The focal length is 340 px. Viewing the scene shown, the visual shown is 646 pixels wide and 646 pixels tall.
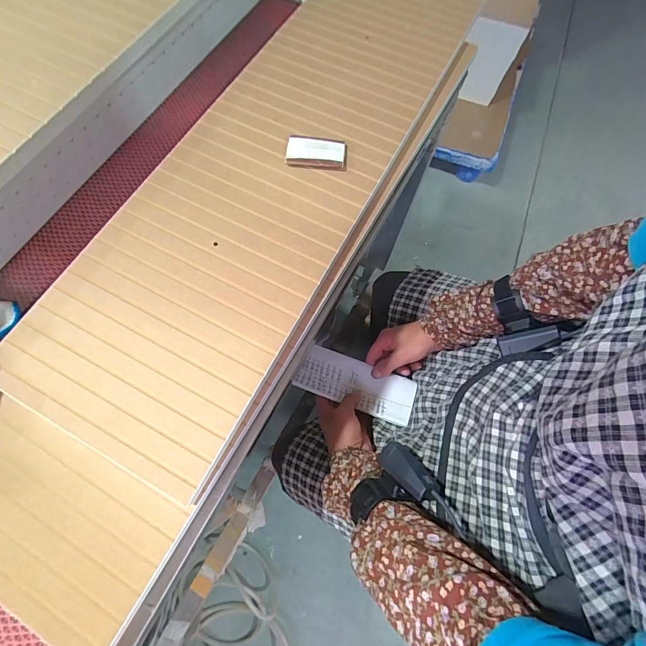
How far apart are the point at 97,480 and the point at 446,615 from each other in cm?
29.0

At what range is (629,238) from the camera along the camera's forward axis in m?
0.330

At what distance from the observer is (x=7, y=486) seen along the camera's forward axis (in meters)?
0.275

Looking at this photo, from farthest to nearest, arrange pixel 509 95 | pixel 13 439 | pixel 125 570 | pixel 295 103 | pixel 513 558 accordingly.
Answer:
pixel 509 95, pixel 295 103, pixel 513 558, pixel 13 439, pixel 125 570

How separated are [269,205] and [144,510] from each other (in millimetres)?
300

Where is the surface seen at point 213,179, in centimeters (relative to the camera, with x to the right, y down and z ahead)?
(-11.8, -15.3, 36.4)

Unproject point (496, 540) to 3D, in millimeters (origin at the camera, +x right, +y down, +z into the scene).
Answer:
(172, 215, 335)

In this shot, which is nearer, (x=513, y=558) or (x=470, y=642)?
(x=470, y=642)

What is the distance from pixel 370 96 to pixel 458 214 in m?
0.851

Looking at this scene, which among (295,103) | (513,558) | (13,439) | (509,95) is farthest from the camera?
(509,95)

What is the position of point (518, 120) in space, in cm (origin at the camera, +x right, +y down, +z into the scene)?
(65.6, -67.8, 113.7)

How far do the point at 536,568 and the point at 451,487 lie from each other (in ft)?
0.331

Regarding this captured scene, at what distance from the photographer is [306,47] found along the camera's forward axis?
16.34 inches

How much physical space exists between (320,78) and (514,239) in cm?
97.7

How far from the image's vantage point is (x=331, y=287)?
34.0 centimetres

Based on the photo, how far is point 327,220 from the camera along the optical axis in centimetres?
35.0

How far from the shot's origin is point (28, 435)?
0.287 meters

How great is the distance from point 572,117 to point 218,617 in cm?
192.8

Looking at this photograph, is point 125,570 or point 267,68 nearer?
point 125,570

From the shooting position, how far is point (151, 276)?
1.069 ft

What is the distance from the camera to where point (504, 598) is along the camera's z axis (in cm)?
24.8

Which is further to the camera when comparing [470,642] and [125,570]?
[125,570]

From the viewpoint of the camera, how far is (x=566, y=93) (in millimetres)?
1216
